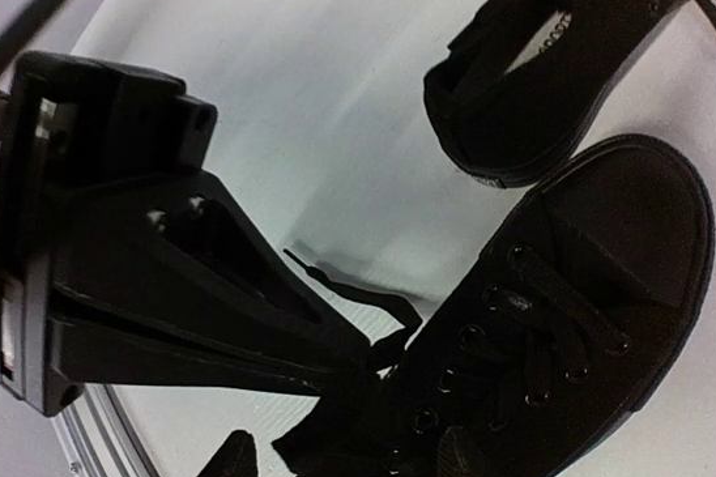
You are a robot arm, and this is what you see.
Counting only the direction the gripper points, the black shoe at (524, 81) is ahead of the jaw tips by 9.0 centimetres.
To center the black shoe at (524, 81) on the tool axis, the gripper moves 6.0 centimetres to the right and 6.7 centimetres up.
